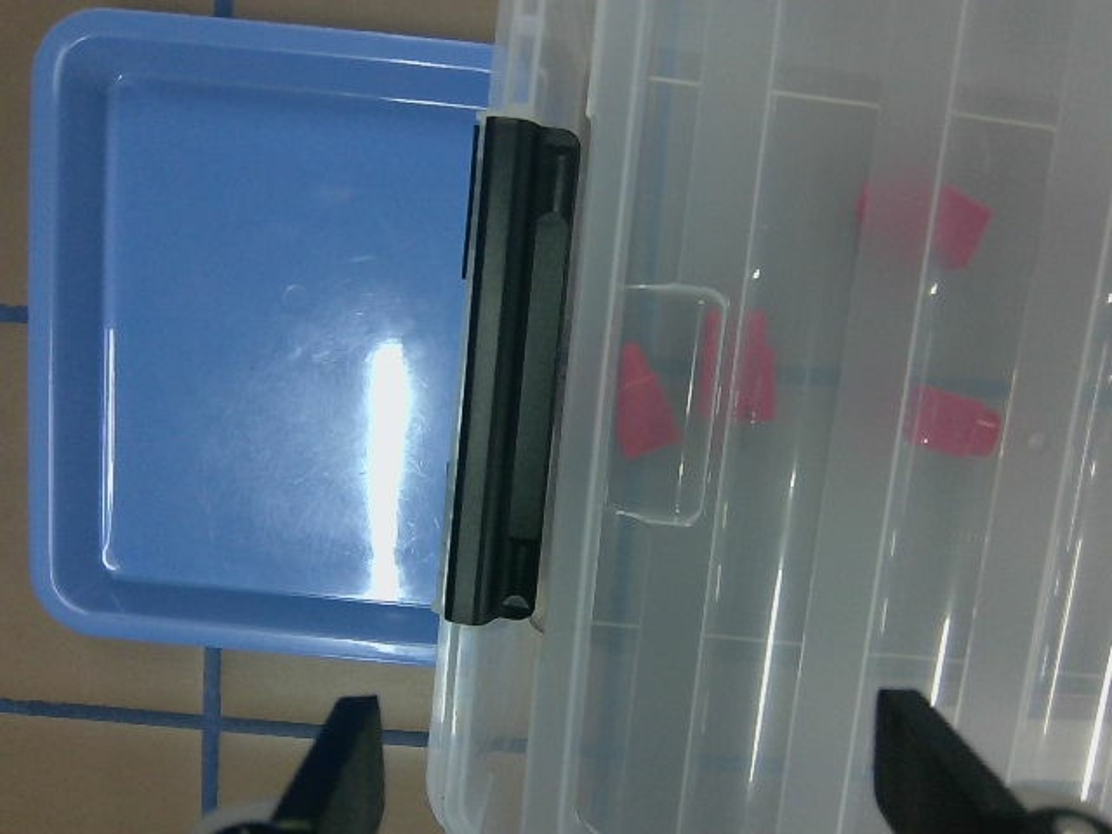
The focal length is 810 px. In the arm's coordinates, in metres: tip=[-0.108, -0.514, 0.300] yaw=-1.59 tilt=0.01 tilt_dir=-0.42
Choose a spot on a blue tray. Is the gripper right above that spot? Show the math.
Blue tray: at (249, 186)
Where the gripper would land: (584, 468)
Gap right in the picture ≈ -0.178 m
Gap up in the picture ≈ 0.160 m
Picture right, in the arm's axes = (cos(yaw), sin(yaw)) = (cos(-1.59), sin(-1.59)) = (-0.019, -1.000)
Picture up, in the arm's axes = (-sin(yaw), cos(yaw)) = (1.000, -0.019)
Move = gap right × picture right + gap up × picture up = -0.178 × (-0.019, -1.000) + 0.160 × (1.000, -0.019) = (0.163, 0.175) m
New position = tip + move = (-0.108, -0.514) + (0.163, 0.175) = (0.055, -0.339) m
Length of the move = √(0.163² + 0.175²) = 0.239 m
Lined up (within 0.02 m)? 0.239 ≥ 0.02, so no
